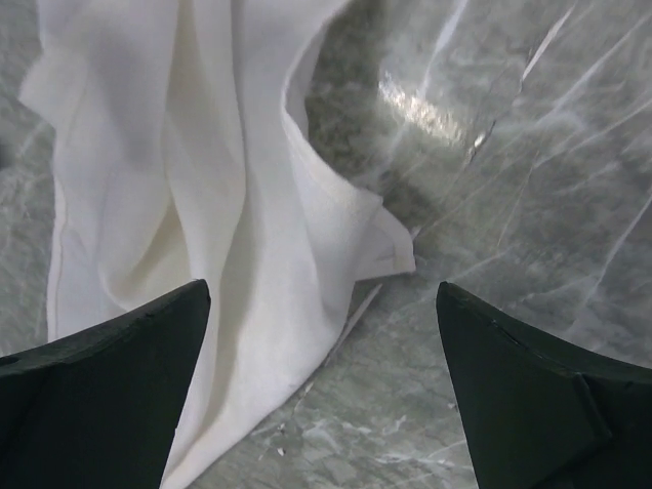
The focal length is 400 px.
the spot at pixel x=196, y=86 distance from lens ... 23.6 centimetres.
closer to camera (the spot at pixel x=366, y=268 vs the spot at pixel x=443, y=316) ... The spot at pixel x=443, y=316.
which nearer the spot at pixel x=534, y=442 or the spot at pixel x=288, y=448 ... The spot at pixel x=534, y=442.
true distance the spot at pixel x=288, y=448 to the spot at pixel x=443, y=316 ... 17.4 centimetres.
